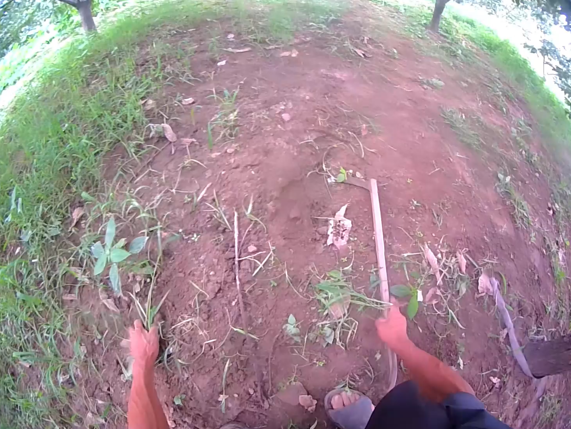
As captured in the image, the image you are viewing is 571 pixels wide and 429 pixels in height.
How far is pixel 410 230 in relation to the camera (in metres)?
0.726

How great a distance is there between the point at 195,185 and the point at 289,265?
1.323ft

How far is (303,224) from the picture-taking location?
2.195ft

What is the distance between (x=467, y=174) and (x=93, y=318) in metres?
1.655

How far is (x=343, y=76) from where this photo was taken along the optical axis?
1.086 m

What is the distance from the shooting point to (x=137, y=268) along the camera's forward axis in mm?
578

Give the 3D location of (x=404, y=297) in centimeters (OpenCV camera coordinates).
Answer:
(35.6, 24.7, 62.2)

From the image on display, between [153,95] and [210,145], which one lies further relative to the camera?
[153,95]

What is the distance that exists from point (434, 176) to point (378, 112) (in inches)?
15.84

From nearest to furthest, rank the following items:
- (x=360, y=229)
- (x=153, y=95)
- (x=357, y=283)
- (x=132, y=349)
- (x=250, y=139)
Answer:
(x=132, y=349)
(x=357, y=283)
(x=360, y=229)
(x=250, y=139)
(x=153, y=95)

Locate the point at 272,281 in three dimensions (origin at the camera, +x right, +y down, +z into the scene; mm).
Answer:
(-31, 161, 568)

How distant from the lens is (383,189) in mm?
791

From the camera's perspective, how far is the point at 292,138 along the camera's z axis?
78.0 cm

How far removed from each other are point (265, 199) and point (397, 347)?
0.508m

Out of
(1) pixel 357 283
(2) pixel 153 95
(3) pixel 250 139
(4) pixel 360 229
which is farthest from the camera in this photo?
(2) pixel 153 95

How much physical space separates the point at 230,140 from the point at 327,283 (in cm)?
58.2

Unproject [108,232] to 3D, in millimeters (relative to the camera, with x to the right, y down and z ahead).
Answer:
(-428, 43, 464)

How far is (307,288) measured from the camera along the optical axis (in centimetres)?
60.8

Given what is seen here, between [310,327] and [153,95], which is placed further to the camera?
[153,95]

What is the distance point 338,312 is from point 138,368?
1.700 ft

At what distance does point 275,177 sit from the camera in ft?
2.223

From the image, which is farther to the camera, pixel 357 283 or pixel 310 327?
pixel 357 283

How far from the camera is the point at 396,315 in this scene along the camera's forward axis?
53.1cm
